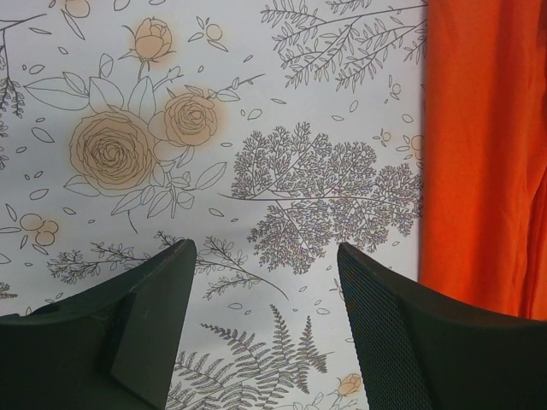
- Find the distance between pixel (35, 369) and the camera.
- approximately 2.1 inches
- Looking at this photo, is pixel (47, 128) or pixel (250, 310) farther from where the picture was taken?
- pixel (250, 310)
- Can you tell me which is farther away, pixel (395, 242) or pixel (314, 114)?
- pixel (395, 242)
- How far is it from pixel (35, 369) over to pixel (384, 198)?
- approximately 7.8 inches
- please estimate depth for pixel (326, 295)
- approximately 8.6 inches
- What's the depth of pixel (384, 198) in this frame?
- approximately 8.4 inches
- Estimate, in the real 3D scene, the distance from pixel (326, 295) to pixel (314, 114).
- approximately 4.5 inches
- distance pixel (395, 242) and pixel (250, 310)
- approximately 4.2 inches
